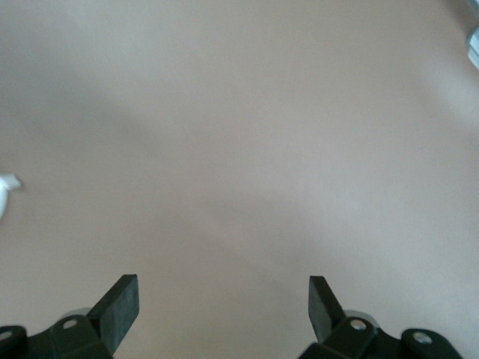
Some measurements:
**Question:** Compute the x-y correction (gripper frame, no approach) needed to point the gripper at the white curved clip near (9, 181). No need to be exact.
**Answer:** 29cm left, then 5cm up.

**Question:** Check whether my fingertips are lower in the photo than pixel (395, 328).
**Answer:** No.

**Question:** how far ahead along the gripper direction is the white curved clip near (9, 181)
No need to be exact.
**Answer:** 20cm.

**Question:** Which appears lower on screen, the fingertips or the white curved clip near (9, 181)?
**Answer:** The fingertips.

